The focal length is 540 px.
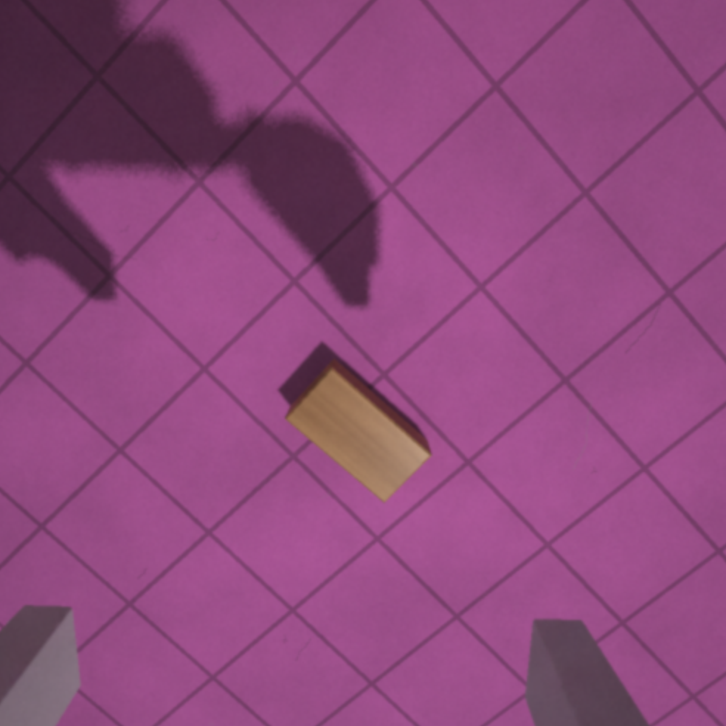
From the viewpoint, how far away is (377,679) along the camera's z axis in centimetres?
26.3

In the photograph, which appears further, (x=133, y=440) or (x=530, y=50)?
(x=133, y=440)

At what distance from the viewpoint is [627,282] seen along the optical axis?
0.719 ft

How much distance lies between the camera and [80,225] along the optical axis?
0.706 ft

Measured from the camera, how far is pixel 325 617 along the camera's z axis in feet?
0.838

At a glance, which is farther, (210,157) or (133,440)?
(133,440)

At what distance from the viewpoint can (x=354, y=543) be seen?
0.247m

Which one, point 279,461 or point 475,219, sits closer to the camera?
point 475,219

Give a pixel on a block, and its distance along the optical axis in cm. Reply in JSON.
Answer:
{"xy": [359, 431], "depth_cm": 21.6}

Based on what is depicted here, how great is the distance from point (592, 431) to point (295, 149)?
16.8 cm

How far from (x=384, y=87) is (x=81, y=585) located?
0.830ft

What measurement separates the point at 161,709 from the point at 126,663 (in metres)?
0.029

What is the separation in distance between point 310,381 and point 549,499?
116mm

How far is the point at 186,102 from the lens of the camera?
20.4cm

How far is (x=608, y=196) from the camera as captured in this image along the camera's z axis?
8.33 inches

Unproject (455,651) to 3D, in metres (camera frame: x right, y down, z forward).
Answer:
(0.043, 0.134, 0.259)

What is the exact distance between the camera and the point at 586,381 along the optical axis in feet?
0.750

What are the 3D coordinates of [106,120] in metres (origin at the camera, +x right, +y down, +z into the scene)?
(-0.099, -0.094, 0.206)
